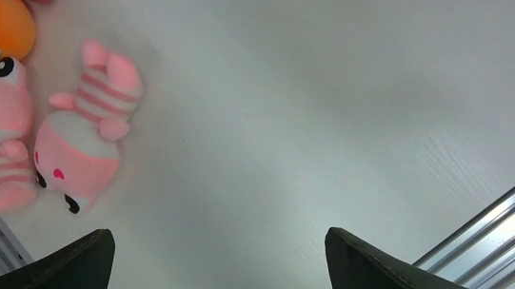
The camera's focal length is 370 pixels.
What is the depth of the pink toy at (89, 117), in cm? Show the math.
True span ≈ 17.2 cm
Edge pixels: (62, 191), (114, 53)
Apparent span = √((114 - 62)² + (191 - 53)²) = 147 px
Distance = focal length · true span / apparent span = 370 · 17.2 / 147 = 43.3 cm
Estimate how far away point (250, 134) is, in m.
0.471
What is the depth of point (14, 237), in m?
0.524
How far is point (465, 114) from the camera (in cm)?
43.8
